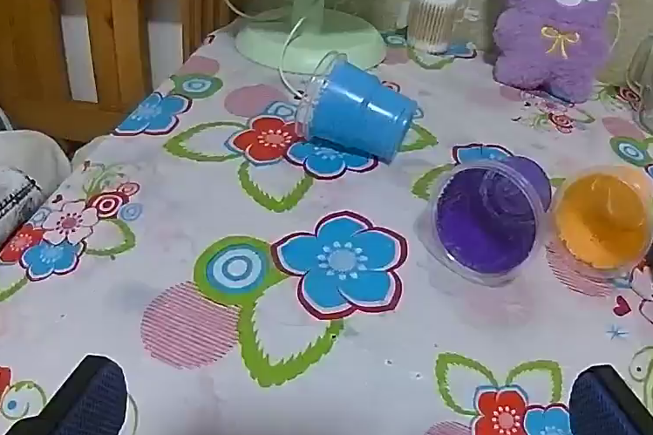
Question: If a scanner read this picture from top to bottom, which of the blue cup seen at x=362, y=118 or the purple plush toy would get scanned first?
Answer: the purple plush toy

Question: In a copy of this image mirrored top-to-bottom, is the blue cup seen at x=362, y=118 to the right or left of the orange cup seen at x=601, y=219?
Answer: left

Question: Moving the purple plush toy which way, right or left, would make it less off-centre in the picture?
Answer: left

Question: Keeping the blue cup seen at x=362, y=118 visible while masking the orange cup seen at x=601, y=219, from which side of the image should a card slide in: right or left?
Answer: right

